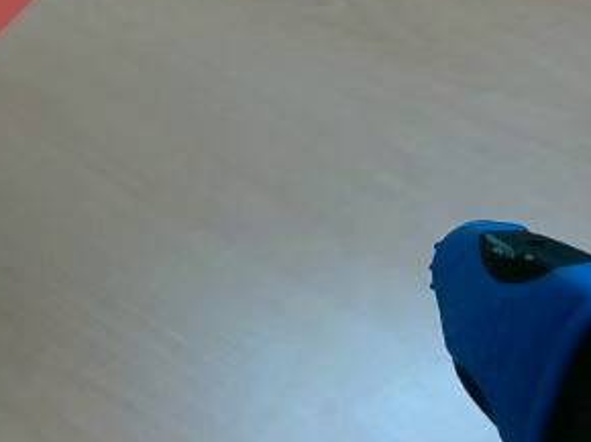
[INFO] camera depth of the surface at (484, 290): 0.10 m.
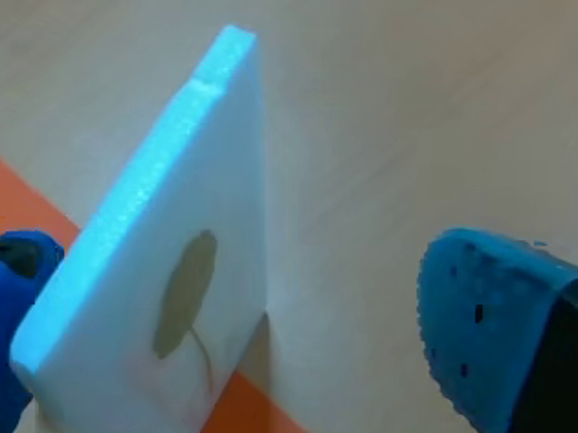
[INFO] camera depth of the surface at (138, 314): 0.10 m.
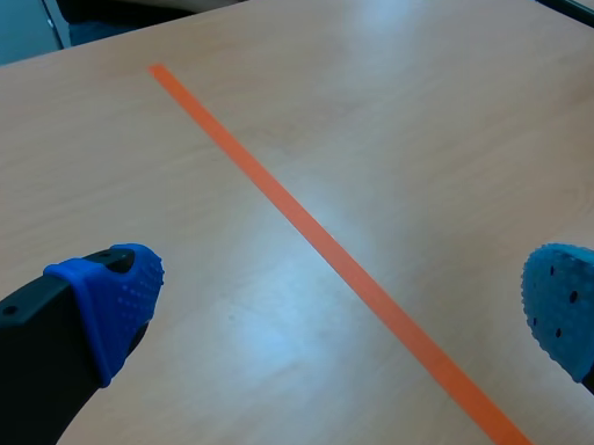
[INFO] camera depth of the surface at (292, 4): 0.63 m.
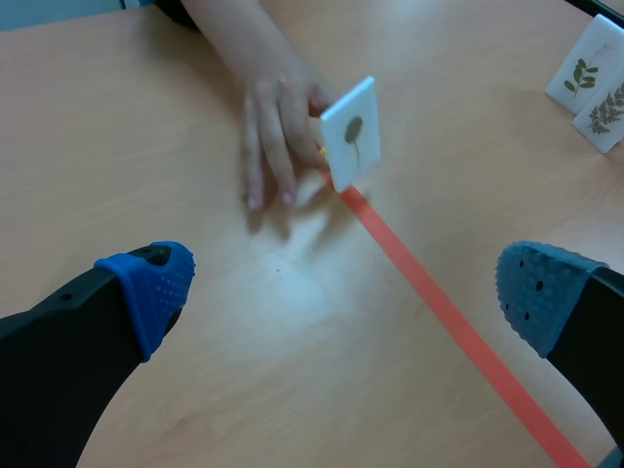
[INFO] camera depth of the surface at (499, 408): 0.27 m.
